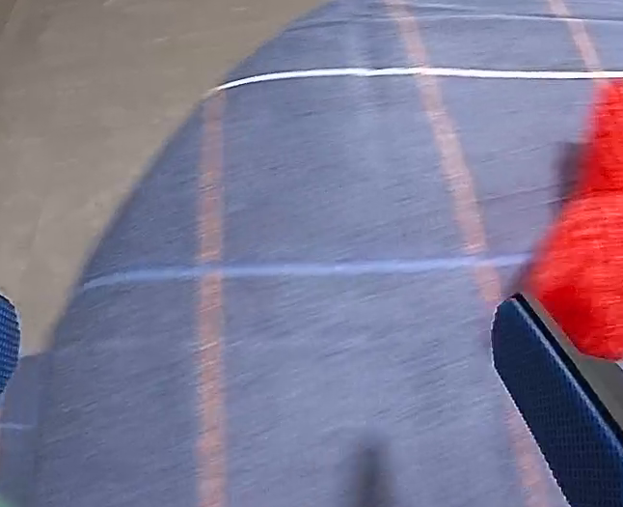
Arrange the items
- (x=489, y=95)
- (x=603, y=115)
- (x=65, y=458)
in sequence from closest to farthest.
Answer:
(x=65, y=458) < (x=603, y=115) < (x=489, y=95)

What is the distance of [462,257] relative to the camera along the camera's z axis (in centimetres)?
19.6

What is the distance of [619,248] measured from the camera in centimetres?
16.6

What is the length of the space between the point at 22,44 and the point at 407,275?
136.6 cm

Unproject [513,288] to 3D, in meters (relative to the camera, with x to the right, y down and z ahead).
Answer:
(0.067, 0.013, 0.191)

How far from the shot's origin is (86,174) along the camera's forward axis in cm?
102.4

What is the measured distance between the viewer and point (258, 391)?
16.6 centimetres

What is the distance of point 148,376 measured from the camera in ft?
0.547

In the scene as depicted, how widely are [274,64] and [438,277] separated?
11.9cm

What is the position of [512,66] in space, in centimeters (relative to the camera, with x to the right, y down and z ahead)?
(9.2, -8.1, 24.9)

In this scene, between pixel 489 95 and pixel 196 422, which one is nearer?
pixel 196 422

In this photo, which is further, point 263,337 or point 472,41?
point 472,41

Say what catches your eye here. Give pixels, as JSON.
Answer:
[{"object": "red net", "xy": [602, 252]}]

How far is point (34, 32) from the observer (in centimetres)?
127.8

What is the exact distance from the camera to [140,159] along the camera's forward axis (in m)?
1.047

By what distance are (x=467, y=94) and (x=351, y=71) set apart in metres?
0.050

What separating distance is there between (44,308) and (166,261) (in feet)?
2.538

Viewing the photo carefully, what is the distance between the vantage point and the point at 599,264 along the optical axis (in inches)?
6.45
